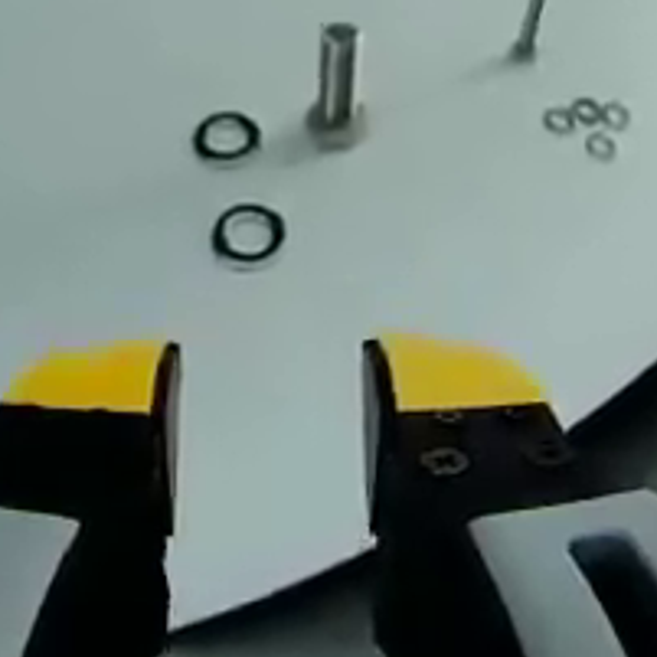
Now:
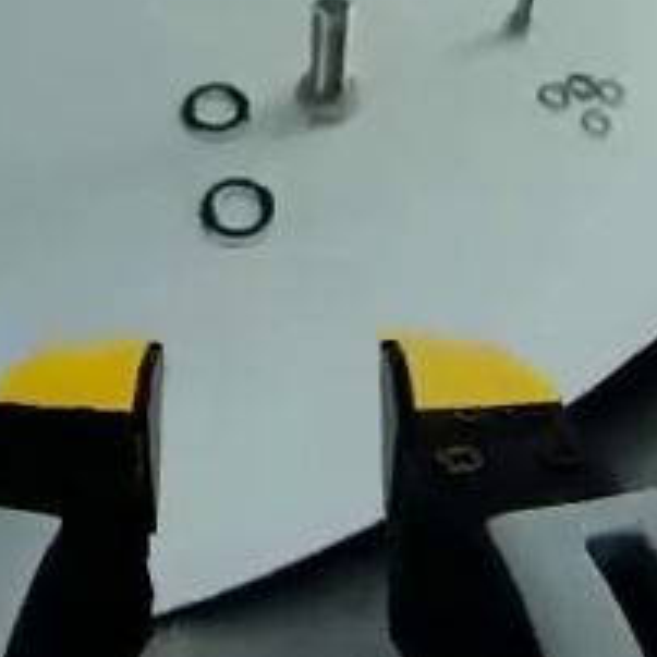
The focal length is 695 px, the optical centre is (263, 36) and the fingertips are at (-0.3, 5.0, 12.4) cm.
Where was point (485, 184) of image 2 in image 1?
[491, 208]
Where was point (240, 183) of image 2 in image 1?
[251, 209]
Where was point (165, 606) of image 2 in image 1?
[178, 617]
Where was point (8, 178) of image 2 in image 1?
[22, 204]
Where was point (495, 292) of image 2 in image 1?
[500, 313]
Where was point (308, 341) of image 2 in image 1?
[318, 364]
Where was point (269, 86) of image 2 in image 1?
[279, 114]
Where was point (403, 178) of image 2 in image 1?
[411, 202]
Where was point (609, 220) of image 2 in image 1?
[614, 242]
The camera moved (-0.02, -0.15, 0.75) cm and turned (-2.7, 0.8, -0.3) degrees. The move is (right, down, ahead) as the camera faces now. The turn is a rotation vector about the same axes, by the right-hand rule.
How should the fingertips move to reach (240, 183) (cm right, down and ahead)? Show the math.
Match in image 1: (251, 209)
Lens distortion: small
Without the rotation = (251, 209) rotated by (2.7, -0.8, 0.3) degrees = (241, 175)
Disparity in y = 175 - 183 = -8 px, too small to triangulate
Depth by eye ≈ 33.5 cm
Right of the camera = (x - centre x) · depth / focal length = (240 - 263) · 33.5 / 695 = -1.1 cm
Down from the camera = (y - centre y) · depth / focal length = (183 - 36) · 33.5 / 695 = 7.1 cm
From the fingertips = (right, down, depth) - fingertips = (-1.1, 7.1, 33.5) - (-0.3, 5.0, 12.4) = (-0.8, 2.1, 21.1) cm
If I closed now, would that point be between the fingertips? no
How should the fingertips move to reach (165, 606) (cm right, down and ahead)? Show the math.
Match in image 1: (178, 617)
Lens distortion: too large to triangulate
Depth by eye ≈ 19.2 cm
Right of the camera ≈ -3.7 cm
Down from the camera ≈ 21.2 cm
From the fingertips = (right, down, depth) - fingertips = (-3.7, 21.2, 19.2) - (-0.3, 5.0, 12.4) = (-3.4, 16.2, 6.8) cm
If I closed now, would that point be between the fingertips? no
